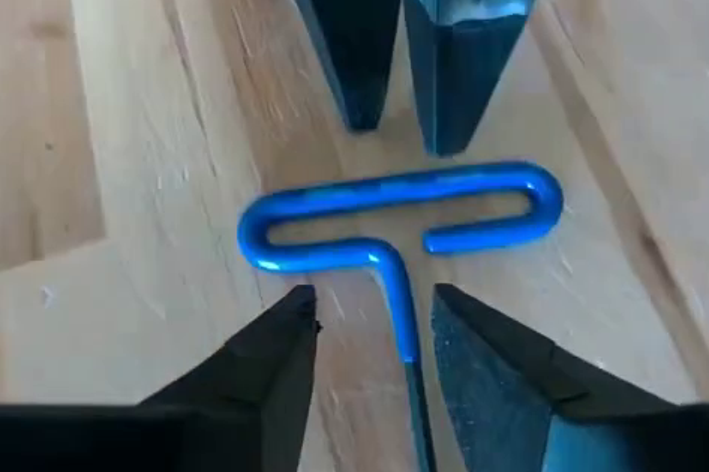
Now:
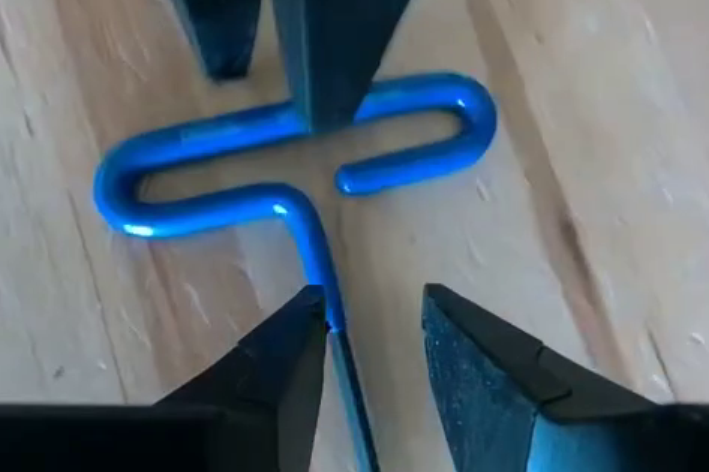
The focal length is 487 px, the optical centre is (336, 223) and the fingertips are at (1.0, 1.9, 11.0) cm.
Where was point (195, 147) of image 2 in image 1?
[315, 205]
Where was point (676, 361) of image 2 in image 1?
out of view
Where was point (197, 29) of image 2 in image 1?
[343, 91]
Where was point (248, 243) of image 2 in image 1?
[353, 285]
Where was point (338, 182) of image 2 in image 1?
[424, 242]
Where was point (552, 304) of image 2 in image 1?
[643, 312]
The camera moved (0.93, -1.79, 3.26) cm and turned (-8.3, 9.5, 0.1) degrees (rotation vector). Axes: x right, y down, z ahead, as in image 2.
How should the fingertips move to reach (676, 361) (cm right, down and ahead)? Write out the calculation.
Match in image 1: out of view, so can't triangulate
Depth by eye: about 12.8 cm
Right of the camera: about 9.1 cm
Down from the camera: about 3.7 cm
Offset = (right, down, depth) - fingertips = (9.1, 3.7, 12.8) - (1.0, 1.9, 11.0) = (8.1, 1.8, 1.8) cm
If I closed now, would that point be between the fingertips? no
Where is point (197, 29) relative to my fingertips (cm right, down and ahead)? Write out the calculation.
Match in image 1: (343, 91)
Lens distortion: small
With the camera's turn undone = (343, 91) rotated by (8.3, -9.5, -0.1) degrees = (259, 9)
Shift in x = 259 - 197 = 62 px
Pixels from centre = 259 - 336 = -77 px
Depth = (focal length * move right - pixels from centre * move ahead) / shift = (487 * 0.93 - (-77) * 3.26) / 62 = (452.91 - (-251.02)) / 62 = 703.93 / 62 = 11.4 cm
Right of the camera = (x - centre x) * depth / focal length = (197 - 336) * 11.4 / 487 = -3.3 cm
Down from the camera = (y - centre y) * depth / focal length = (29 - 223) * 11.4 / 487 = -4.5 cm
Offset = (right, down, depth) - fingertips = (-3.3, -4.5, 11.4) - (1.0, 1.9, 11.0) = (-4.3, -6.4, 0.4) cm
If I closed now, would that point be between the fingertips? no
